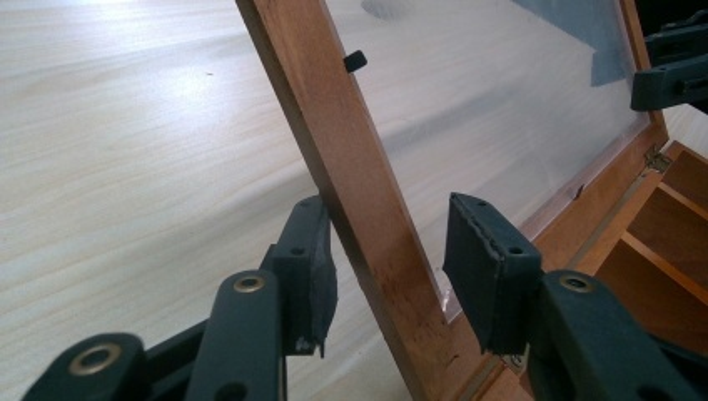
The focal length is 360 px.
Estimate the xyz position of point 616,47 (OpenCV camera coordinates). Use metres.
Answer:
(0.162, -0.094, 0.221)

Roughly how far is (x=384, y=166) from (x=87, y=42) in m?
0.267

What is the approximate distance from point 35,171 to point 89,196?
0.101 ft

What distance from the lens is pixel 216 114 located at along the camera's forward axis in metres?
0.233

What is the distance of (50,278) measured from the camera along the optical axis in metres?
0.149

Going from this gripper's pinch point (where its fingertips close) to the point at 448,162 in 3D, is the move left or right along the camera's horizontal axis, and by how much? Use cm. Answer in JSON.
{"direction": "right", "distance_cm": 2.3}

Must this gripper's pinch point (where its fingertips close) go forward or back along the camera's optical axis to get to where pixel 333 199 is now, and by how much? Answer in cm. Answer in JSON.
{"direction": "back", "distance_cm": 2.8}

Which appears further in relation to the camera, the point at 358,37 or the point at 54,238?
the point at 54,238

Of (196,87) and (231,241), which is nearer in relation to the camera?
(231,241)

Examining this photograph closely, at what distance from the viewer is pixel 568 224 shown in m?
0.162

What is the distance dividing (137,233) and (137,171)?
4.0 centimetres

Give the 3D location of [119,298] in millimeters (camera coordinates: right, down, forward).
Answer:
(-98, 40, 150)

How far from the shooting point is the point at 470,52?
0.143m

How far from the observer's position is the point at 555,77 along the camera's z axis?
18.5 cm

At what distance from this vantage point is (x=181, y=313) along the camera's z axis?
0.498 feet

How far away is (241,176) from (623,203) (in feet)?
0.668

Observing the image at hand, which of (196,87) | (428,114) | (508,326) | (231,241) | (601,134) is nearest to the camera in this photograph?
(508,326)

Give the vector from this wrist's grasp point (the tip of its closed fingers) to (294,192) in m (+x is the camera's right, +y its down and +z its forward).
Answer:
(-0.043, -0.012, 0.093)

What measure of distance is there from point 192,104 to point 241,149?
0.050 m

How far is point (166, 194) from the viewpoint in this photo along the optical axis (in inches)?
7.32

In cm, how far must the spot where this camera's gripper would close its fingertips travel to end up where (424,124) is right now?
3.6

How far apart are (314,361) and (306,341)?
8.4 cm

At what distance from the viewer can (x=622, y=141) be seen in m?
0.210

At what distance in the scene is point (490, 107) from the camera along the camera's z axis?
152mm

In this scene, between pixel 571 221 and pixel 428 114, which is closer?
pixel 428 114

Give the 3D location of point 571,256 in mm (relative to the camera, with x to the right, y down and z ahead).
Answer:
(91, 23, 151)

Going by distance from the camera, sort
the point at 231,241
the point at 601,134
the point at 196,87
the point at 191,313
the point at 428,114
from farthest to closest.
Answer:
the point at 196,87
the point at 601,134
the point at 231,241
the point at 191,313
the point at 428,114
